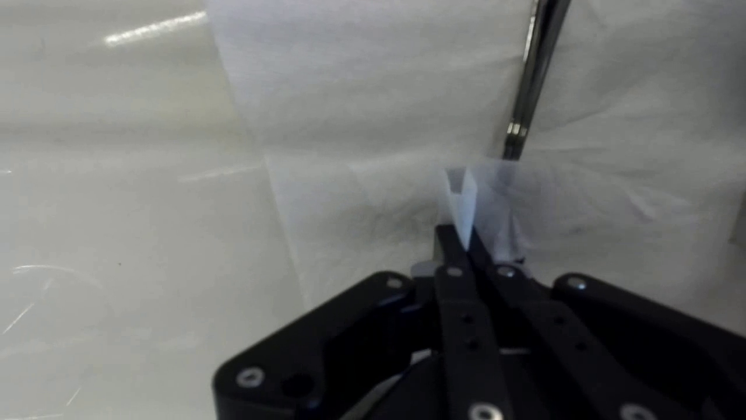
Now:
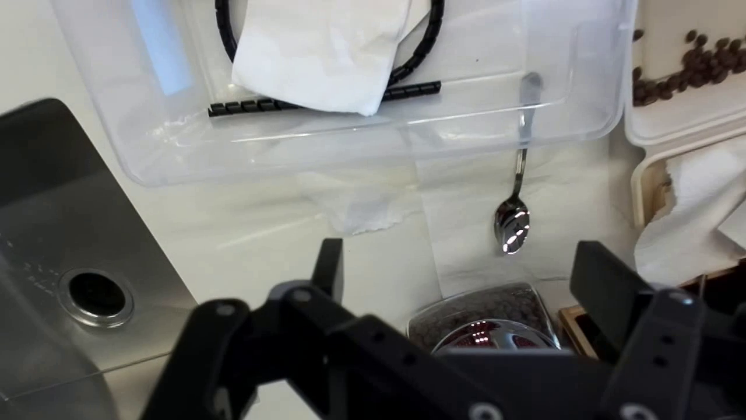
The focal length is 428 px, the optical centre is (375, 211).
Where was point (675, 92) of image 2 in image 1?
out of view
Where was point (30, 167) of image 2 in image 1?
out of view
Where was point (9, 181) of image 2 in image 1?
out of view
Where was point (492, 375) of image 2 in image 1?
on the gripper
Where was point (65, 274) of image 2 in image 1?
out of view
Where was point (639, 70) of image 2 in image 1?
out of view
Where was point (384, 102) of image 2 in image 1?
out of view
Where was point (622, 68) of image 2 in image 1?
out of view
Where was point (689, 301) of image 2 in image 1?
on the gripper
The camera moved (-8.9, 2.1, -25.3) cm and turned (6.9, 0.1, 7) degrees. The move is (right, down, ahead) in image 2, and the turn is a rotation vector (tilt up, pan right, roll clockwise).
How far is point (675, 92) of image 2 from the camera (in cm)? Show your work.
In image 1: out of view, so can't triangulate
Estimated depth ~ 37.4 cm
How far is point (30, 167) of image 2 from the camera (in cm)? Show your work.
In image 1: out of view, so can't triangulate
Estimated depth ~ 41.4 cm
